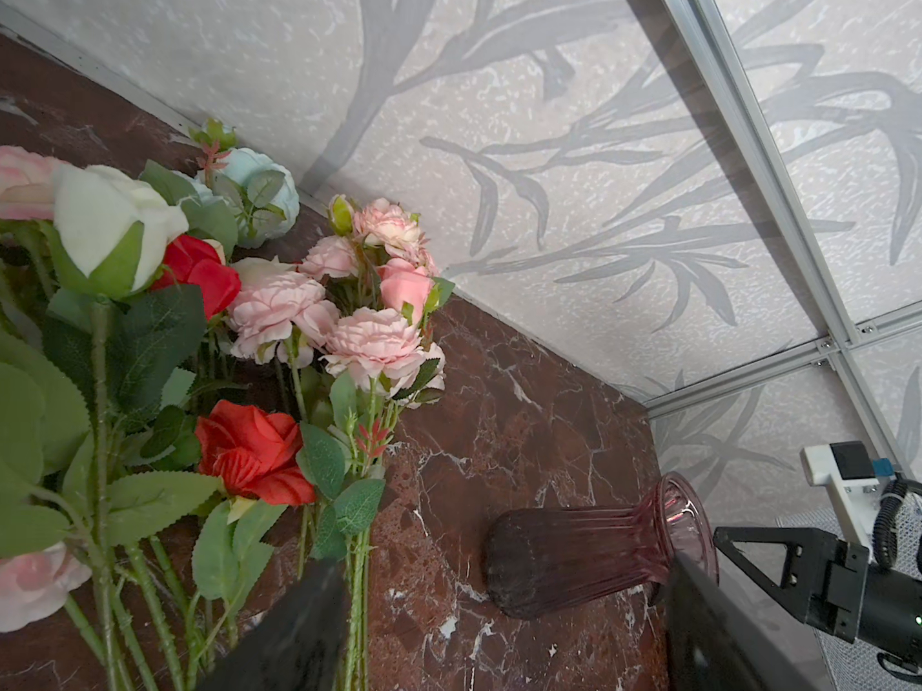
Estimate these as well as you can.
For the pink bloom @ (374,340), the width is 64 millimeters.
Out of the pink bloom @ (374,340) and the purple vase, closest to the camera is the pink bloom.
Measured from the camera, the stem @ (146,588) is 246 millimeters away.
